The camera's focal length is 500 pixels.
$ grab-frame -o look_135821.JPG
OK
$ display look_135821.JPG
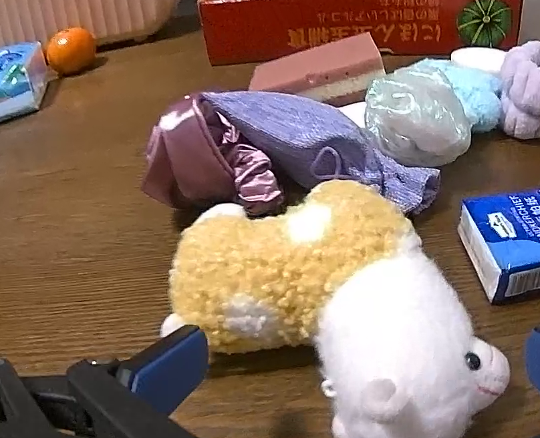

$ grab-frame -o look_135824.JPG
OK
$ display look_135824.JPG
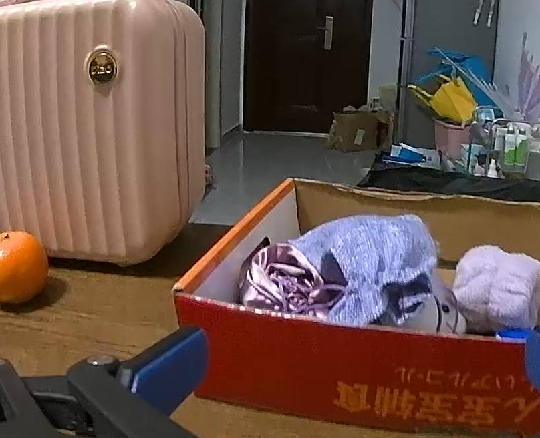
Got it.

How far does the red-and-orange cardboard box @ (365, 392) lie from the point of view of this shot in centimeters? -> Around 24.3 centimetres.
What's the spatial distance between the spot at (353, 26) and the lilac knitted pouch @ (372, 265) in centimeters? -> Around 452.5 centimetres.
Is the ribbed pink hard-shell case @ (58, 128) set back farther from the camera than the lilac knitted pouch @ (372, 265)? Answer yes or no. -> yes
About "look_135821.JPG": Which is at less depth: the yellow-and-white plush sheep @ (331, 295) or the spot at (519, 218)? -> the yellow-and-white plush sheep @ (331, 295)
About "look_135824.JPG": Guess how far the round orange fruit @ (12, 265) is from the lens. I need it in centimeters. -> About 36.4 centimetres.
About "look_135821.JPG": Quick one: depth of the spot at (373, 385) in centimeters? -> I'd estimate 14.1 centimetres.
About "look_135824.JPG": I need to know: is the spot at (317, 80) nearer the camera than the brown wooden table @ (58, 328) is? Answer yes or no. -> no
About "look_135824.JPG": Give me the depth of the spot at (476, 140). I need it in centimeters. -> Roughly 199.9 centimetres from the viewpoint.
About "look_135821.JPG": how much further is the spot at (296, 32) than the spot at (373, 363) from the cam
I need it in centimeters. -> That's about 32.9 centimetres.
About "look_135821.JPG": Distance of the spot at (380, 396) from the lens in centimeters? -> It's roughly 13.8 centimetres from the lens.
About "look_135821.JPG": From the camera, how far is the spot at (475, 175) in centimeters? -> Somewhere near 29.8 centimetres.
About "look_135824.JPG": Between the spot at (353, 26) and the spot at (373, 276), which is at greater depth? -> The spot at (353, 26) is deeper.
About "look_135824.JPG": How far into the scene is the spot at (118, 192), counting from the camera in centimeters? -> It's roughly 40.2 centimetres from the lens.
